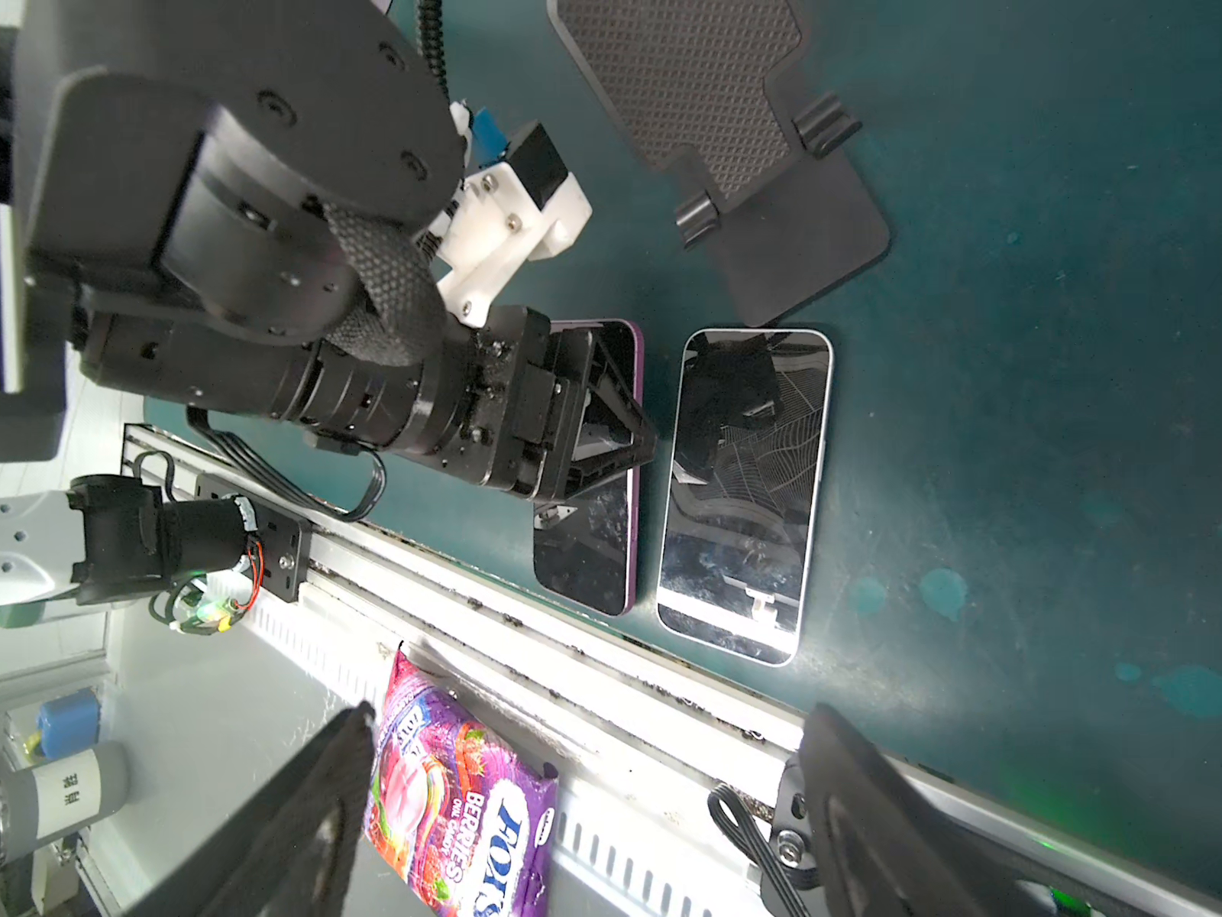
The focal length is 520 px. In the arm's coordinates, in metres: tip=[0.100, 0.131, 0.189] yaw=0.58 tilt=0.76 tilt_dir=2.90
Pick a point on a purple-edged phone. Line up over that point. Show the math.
Purple-edged phone: pixel (587, 526)
Where the gripper would land: (782, 575)
Gap right in the picture ≈ -0.105 m
Gap up in the picture ≈ 0.016 m
Picture right, in the arm's axes = (cos(yaw), sin(yaw)) = (cos(0.58), sin(0.58)) = (0.836, 0.548)
Picture up, in the arm's axes = (-sin(yaw), cos(yaw)) = (-0.548, 0.836)
Move = gap right × picture right + gap up × picture up = -0.105 × (0.836, 0.548) + 0.016 × (-0.548, 0.836) = (-0.097, -0.044) m
Target = tip + move = (0.100, 0.131) + (-0.097, -0.044) = (0.003, 0.087) m
Length of the move = √((-0.097)² + (-0.044)²) = 0.107 m
Lined up before moving (within 0.02 m)? 0.107 ≥ 0.02, so no
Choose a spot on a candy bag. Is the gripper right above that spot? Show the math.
Candy bag: pixel (460, 810)
Where the gripper would land: (782, 575)
Gap right in the picture ≈ -0.188 m
Gap up in the picture ≈ -0.148 m
Picture right, in the arm's axes = (cos(yaw), sin(yaw)) = (cos(0.58), sin(0.58)) = (0.836, 0.548)
Picture up, in the arm's axes = (-sin(yaw), cos(yaw)) = (-0.548, 0.836)
Move = gap right × picture right + gap up × picture up = -0.188 × (0.836, 0.548) + (-0.148) × (-0.548, 0.836) = (-0.076, -0.227) m
Target = tip + move = (0.100, 0.131) + (-0.076, -0.227) = (0.024, -0.096) m
Length of the move = √((-0.076)² + (-0.227)²) = 0.239 m
Lined up (within 0.02 m)? 0.239 ≥ 0.02, so no
